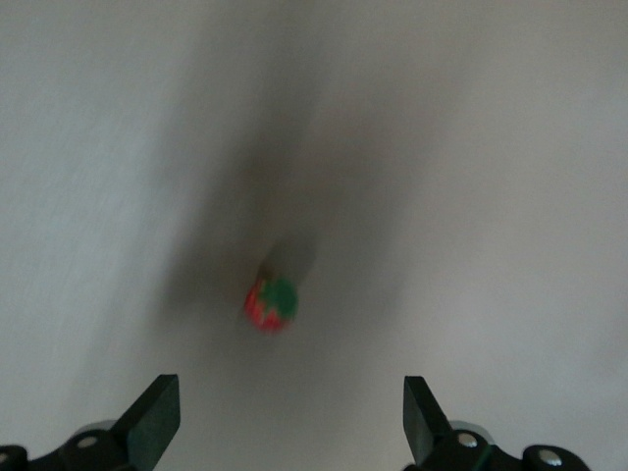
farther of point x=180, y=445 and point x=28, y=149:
point x=180, y=445
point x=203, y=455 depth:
24.9 cm
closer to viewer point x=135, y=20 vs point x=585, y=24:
point x=135, y=20
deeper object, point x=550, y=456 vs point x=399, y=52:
point x=399, y=52
